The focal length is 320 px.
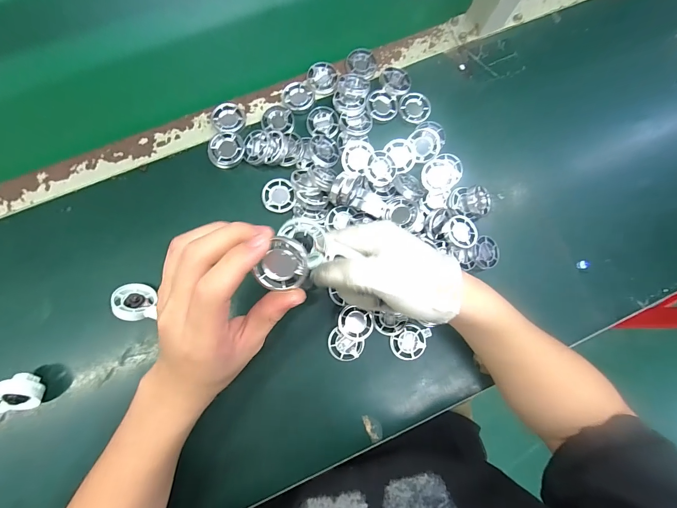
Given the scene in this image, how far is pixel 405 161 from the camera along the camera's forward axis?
0.373 meters

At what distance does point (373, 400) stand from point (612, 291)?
12.89 inches

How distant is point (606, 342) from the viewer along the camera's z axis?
4.876 feet

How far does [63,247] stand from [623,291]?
67.0cm

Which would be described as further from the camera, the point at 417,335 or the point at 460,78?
the point at 460,78

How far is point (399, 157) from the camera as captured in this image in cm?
37.2

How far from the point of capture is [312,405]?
0.356 meters

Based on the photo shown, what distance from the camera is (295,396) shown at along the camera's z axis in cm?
35.9

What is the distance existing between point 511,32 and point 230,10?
38.3cm

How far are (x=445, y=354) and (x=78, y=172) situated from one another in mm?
478

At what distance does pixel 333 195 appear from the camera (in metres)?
0.347

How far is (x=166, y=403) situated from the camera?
0.752 feet

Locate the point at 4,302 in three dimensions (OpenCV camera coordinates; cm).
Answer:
(-36.8, 5.4, 34.7)

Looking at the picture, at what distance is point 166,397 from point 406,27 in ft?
1.771

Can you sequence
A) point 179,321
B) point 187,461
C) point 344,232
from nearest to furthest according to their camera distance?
1. point 179,321
2. point 344,232
3. point 187,461

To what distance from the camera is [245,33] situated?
0.425 m

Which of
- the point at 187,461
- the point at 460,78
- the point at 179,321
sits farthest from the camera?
the point at 460,78

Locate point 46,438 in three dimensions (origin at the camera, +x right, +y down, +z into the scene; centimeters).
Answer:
(-32.2, 20.3, 34.7)

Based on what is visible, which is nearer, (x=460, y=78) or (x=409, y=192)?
(x=409, y=192)

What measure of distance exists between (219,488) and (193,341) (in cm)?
25.1

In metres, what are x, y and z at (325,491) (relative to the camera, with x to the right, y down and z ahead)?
(-0.015, 0.277, 0.367)

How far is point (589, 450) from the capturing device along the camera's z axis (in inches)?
11.71

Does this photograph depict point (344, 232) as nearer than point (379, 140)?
Yes
